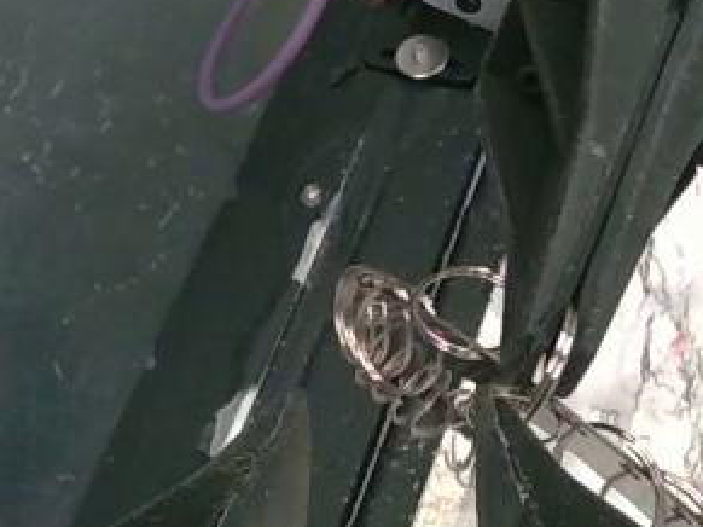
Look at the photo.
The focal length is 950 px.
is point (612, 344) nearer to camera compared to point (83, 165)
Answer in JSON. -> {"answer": true}
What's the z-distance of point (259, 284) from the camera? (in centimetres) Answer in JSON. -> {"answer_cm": 48.5}
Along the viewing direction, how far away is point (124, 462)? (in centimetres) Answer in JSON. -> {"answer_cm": 45.5}
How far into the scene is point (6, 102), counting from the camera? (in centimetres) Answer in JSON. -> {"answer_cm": 59.0}
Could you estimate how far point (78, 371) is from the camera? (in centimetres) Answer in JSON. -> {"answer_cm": 48.5}
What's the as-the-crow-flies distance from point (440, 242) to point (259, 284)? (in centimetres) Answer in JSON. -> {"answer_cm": 9.4}
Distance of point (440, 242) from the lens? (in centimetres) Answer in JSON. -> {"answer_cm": 47.7}
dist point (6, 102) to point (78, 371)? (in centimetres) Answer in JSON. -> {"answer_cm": 19.6}
